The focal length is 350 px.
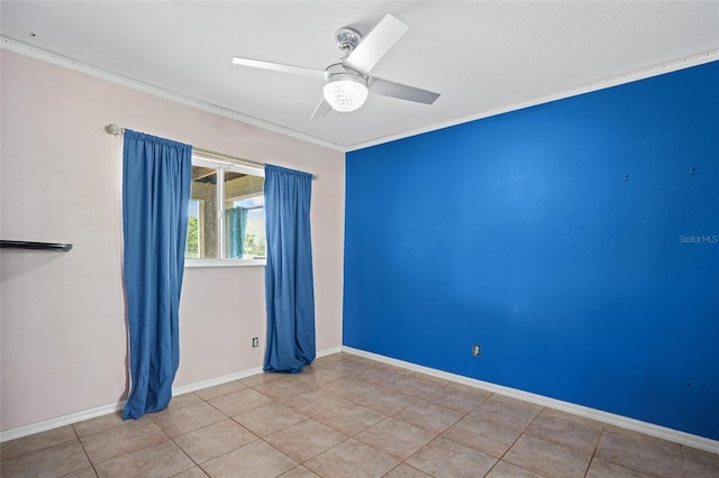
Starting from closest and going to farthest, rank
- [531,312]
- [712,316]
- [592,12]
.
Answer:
[592,12], [712,316], [531,312]

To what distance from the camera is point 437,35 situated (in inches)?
88.9

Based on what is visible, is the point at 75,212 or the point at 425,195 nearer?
the point at 75,212

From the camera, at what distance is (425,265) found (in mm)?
3918

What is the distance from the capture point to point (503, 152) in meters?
3.37

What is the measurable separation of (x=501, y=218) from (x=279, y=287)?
2.43 m

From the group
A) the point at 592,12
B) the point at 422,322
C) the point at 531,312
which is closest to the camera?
the point at 592,12

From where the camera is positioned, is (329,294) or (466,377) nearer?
(466,377)

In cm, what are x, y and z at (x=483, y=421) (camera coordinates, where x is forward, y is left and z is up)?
(279, -100, -147)

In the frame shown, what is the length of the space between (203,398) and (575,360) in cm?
325

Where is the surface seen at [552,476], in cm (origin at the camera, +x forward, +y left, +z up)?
(212, -118, -146)

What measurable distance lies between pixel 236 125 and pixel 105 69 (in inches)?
45.0

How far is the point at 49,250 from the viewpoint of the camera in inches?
98.3

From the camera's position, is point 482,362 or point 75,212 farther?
point 482,362

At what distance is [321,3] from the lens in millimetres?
1966

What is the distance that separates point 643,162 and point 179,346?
413 cm

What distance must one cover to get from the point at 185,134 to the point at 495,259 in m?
3.19

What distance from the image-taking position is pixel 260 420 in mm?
2752

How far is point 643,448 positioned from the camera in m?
2.42

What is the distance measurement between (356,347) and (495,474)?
2.57 meters

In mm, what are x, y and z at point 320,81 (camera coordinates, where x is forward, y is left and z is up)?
(2900, 325, 1323)

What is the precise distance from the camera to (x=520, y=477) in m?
2.10

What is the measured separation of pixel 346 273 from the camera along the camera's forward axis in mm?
4703
